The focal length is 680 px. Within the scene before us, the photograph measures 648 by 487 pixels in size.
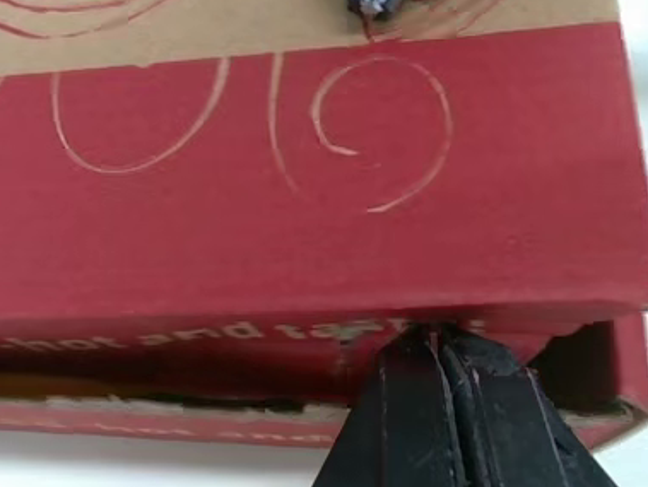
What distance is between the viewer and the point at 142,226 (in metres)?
0.100

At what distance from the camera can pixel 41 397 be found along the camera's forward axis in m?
0.125

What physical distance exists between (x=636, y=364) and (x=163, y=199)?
0.075m

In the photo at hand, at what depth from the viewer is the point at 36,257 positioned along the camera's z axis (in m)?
0.101

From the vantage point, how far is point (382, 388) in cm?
7.8

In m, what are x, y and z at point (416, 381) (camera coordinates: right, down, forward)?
(0.011, 0.016, 0.079)

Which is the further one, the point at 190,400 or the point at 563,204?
the point at 190,400

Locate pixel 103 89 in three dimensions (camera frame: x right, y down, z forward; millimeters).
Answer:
(-37, -26, 118)

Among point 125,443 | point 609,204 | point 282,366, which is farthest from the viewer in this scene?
point 125,443

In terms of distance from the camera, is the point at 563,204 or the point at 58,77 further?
the point at 58,77

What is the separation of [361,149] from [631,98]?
0.039m

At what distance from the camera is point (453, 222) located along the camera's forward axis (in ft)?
0.294

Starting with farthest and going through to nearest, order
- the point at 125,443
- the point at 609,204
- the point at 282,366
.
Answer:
the point at 125,443, the point at 282,366, the point at 609,204

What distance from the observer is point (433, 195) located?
92 mm

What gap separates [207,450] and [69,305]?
6.6 cm

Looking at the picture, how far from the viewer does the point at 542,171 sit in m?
0.091

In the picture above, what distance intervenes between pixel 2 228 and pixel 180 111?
3.2cm

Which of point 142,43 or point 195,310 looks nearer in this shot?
point 195,310

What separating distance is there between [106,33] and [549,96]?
0.078 m

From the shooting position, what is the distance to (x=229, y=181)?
0.101 m

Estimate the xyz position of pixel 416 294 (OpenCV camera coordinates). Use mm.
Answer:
(12, 7, 85)

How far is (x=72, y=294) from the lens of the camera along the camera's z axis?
96 mm
